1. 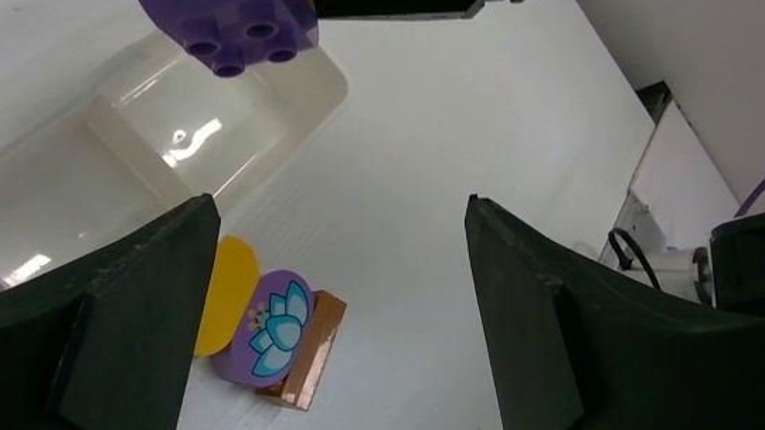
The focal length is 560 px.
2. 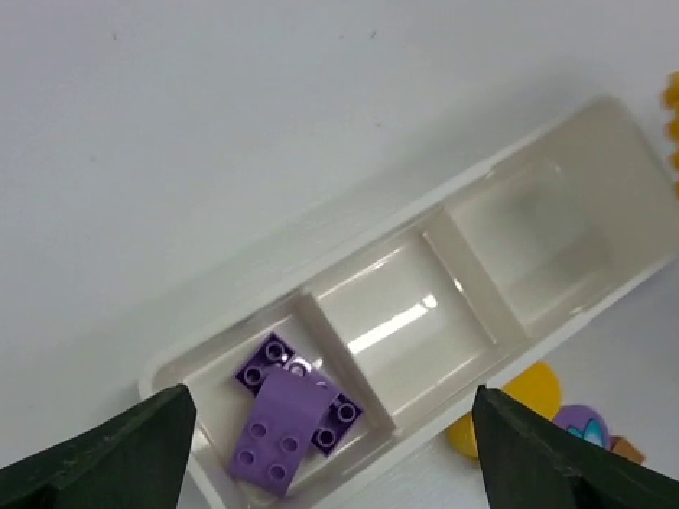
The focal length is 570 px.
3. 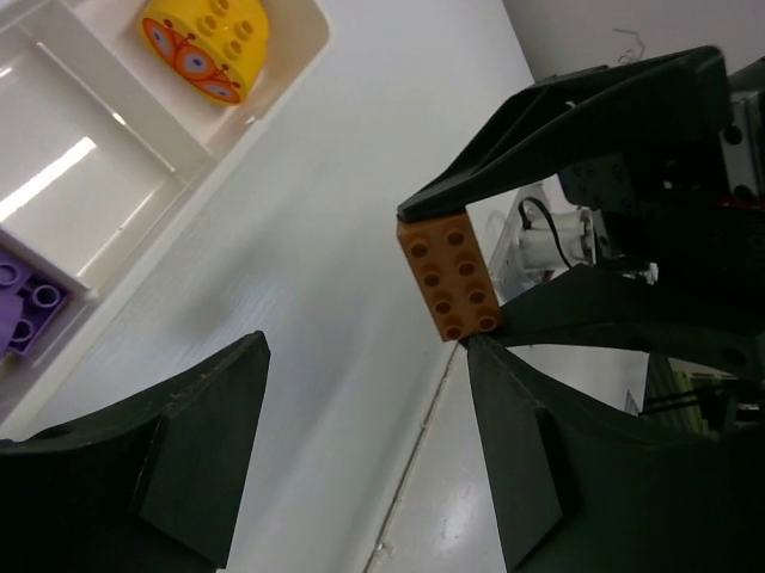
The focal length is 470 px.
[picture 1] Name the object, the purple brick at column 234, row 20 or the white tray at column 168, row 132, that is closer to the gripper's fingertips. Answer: purple brick
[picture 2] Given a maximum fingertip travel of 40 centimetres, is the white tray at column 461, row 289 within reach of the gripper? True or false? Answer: true
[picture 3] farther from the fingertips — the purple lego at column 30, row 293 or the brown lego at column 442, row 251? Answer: purple lego
